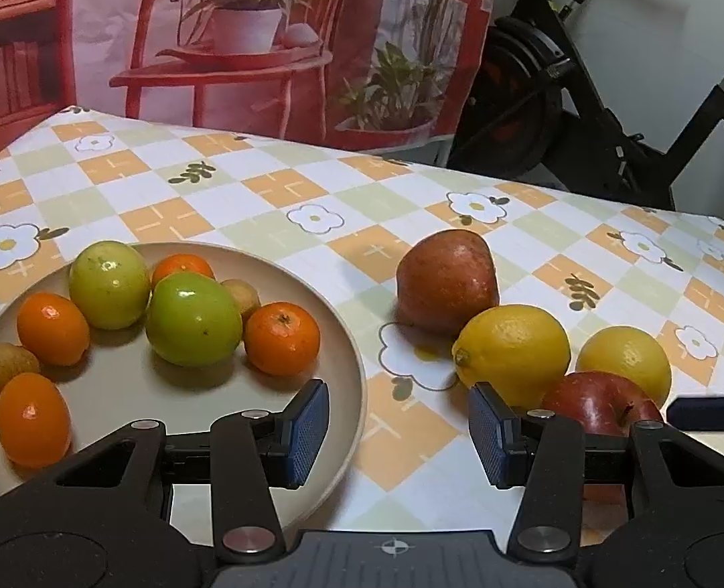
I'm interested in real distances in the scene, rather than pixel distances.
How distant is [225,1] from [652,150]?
40.46 inches

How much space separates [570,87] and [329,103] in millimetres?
681

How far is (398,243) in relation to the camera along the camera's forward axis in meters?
0.381

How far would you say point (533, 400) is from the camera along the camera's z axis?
0.244 metres

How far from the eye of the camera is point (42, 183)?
358mm

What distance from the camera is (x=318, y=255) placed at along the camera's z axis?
35.3 centimetres

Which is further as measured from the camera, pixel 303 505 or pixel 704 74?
pixel 704 74

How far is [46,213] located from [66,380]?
0.178 meters

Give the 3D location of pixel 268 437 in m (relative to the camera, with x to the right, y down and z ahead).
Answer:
(-0.020, 0.031, 0.103)

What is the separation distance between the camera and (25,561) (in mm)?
49

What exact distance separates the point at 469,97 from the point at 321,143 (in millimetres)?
570

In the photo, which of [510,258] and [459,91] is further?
[459,91]

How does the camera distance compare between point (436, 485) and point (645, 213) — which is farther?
point (645, 213)

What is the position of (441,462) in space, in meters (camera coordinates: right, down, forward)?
(0.039, 0.085, 0.239)

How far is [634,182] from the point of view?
44.92 inches

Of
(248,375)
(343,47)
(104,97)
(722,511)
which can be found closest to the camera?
(722,511)

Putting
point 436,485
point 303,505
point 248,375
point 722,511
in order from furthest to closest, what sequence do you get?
point 248,375
point 436,485
point 303,505
point 722,511

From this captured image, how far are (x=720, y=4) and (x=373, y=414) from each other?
1.503 meters

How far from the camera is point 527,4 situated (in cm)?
117.0

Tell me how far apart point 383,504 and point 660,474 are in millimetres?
165

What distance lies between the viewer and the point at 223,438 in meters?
0.093

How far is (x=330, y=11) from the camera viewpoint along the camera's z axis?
87.3cm

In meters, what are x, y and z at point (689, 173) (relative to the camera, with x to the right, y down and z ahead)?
(0.989, -0.359, 1.236)
